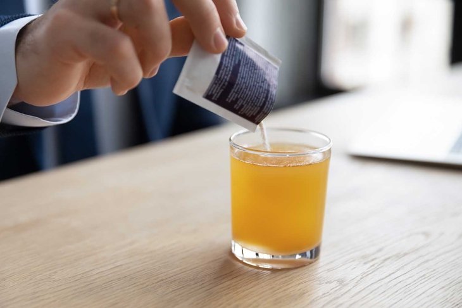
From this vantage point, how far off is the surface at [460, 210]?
75.8 cm
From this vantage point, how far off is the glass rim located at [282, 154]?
62.6 cm
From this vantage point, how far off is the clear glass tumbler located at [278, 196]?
63.7 cm
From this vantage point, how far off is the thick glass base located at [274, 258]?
64.9 cm
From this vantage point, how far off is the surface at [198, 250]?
68.0 cm
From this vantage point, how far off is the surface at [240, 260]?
66.3 cm
